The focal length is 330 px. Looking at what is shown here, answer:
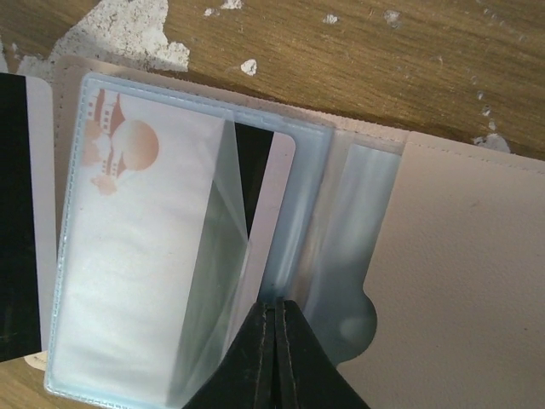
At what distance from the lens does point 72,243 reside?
0.096 m

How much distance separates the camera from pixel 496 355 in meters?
0.085

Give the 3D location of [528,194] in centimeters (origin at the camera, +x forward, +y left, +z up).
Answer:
(8.0, -6.2, 0.3)

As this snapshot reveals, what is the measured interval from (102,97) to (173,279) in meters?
0.054

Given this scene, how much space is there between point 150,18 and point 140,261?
0.071 meters

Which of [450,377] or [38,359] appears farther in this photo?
[38,359]

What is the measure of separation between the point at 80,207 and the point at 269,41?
70 millimetres

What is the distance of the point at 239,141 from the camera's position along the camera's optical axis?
8.6 cm

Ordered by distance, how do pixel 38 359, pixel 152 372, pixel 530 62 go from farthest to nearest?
pixel 38 359 > pixel 152 372 > pixel 530 62

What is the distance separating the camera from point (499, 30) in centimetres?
7.9

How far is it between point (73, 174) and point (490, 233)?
112 millimetres

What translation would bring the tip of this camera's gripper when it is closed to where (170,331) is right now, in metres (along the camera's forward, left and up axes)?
(0.001, 0.030, -0.004)

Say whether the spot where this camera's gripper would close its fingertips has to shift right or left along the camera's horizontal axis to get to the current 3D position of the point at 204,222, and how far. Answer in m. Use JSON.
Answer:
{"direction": "left", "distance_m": 0.019}

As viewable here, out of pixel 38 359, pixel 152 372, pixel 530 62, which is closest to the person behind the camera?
pixel 530 62

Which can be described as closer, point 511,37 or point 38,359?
point 511,37

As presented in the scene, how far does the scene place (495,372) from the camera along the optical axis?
0.281 ft

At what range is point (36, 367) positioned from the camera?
120 mm

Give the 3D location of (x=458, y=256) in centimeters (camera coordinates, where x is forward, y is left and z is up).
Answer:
(8.3, -4.6, -1.3)

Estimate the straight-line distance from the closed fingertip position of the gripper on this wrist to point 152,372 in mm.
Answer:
41

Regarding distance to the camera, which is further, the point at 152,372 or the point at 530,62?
the point at 152,372

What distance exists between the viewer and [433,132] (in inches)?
3.33

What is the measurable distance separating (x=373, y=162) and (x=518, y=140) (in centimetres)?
3.5

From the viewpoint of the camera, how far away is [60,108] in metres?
0.100

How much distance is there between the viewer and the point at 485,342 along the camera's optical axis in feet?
0.279

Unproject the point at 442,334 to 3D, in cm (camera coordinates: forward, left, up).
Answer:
(8.5, -4.3, -3.3)

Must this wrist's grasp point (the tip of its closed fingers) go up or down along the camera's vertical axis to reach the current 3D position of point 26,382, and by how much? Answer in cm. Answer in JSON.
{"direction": "down", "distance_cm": 3.2}
